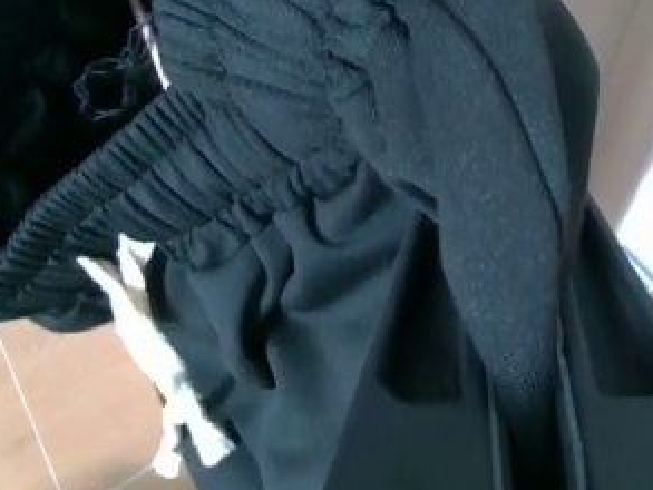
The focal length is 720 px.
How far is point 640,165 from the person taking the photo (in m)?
0.85

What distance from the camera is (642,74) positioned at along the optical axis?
30.72 inches

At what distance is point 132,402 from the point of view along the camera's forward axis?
4.146ft

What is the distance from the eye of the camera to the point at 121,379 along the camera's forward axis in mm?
1282

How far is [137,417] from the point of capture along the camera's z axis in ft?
4.09

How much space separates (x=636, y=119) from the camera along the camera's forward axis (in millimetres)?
823

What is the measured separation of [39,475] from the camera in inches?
47.40

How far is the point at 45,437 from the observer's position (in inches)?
48.66
